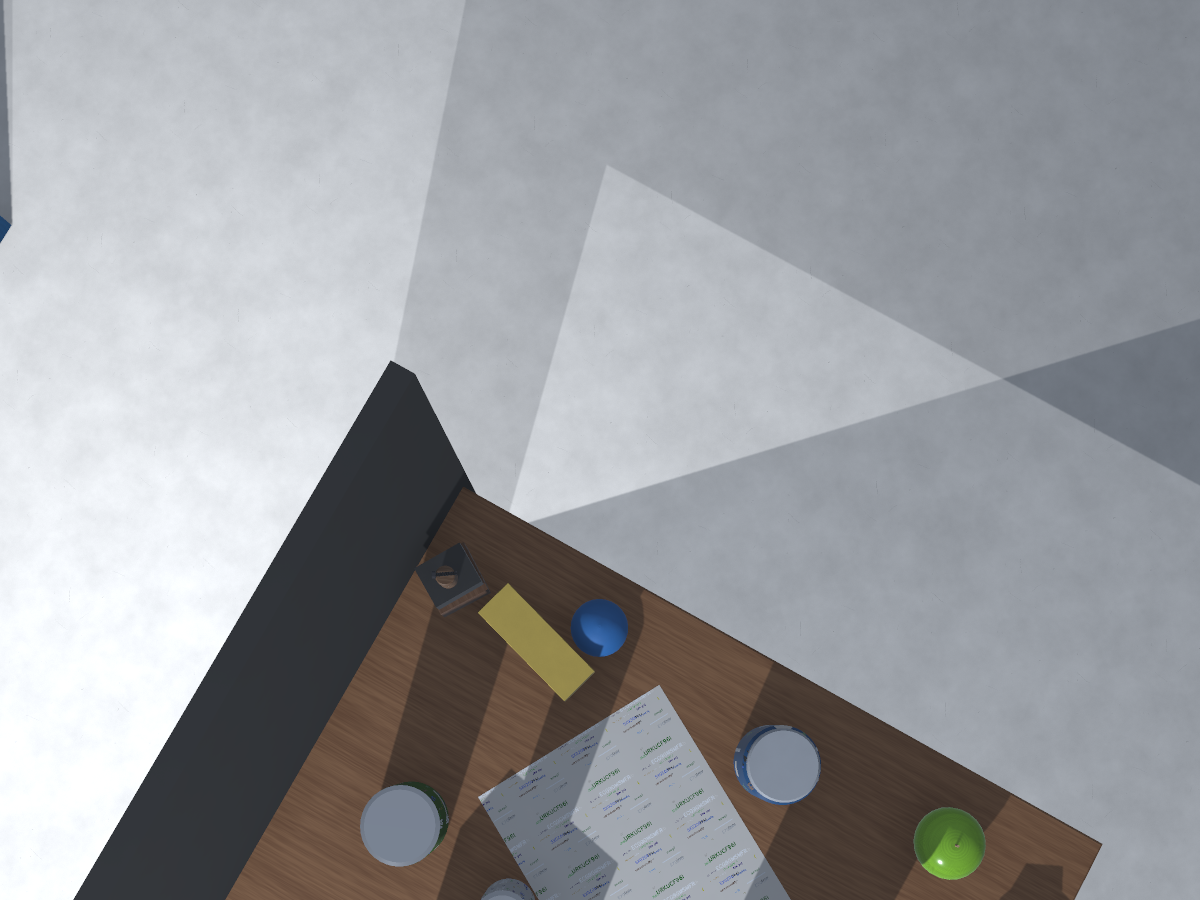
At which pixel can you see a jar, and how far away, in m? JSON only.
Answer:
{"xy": [777, 764], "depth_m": 1.652}

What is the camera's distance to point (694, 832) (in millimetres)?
1772

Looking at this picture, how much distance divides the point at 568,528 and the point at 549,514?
3.2 centimetres

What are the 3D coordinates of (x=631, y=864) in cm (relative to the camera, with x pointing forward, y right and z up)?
(176.8, 3.1, -40.6)

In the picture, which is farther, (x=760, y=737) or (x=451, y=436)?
(x=451, y=436)

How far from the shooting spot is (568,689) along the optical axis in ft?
5.68

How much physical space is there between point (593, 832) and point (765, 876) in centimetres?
17.4

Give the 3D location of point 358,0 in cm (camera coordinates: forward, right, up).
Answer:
(258.6, -34.6, 64.4)

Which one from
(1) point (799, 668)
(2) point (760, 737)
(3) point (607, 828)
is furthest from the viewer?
(1) point (799, 668)

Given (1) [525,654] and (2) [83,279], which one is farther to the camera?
(2) [83,279]

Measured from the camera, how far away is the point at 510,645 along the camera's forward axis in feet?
5.70

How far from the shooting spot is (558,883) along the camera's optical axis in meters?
1.76

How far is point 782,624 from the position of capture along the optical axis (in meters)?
2.46

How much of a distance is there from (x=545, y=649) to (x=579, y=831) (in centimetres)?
18.9

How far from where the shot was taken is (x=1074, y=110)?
2.56 metres

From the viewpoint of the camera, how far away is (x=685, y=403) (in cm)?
250.0

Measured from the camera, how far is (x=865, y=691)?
244.2 centimetres

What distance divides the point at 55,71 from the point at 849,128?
113.2 centimetres

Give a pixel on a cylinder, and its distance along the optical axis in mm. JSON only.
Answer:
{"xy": [446, 580], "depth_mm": 1681}
